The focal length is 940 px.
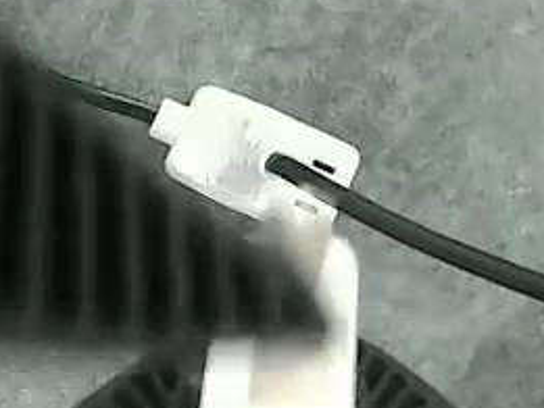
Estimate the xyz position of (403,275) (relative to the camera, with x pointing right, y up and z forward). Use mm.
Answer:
(41, -22, 290)

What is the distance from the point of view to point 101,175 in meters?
0.062

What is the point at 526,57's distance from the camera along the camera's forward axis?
0.947ft

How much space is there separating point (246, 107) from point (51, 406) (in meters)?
0.105

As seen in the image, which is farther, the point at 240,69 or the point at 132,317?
the point at 240,69

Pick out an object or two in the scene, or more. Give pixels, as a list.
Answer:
- corded socket (253, 148)

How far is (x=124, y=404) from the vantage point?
113 mm

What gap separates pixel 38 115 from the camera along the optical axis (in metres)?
0.059

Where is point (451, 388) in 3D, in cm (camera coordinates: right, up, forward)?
(5.7, -5.9, 29.7)

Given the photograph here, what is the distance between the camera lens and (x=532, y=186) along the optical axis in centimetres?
29.4

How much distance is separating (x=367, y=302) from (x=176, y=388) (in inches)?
6.90

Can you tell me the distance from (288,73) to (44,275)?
0.222 meters

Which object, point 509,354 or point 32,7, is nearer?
point 32,7

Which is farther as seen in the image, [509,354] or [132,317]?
[509,354]

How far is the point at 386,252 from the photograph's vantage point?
288mm

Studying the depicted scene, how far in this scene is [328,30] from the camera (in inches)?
10.90

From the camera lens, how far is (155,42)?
0.882 ft
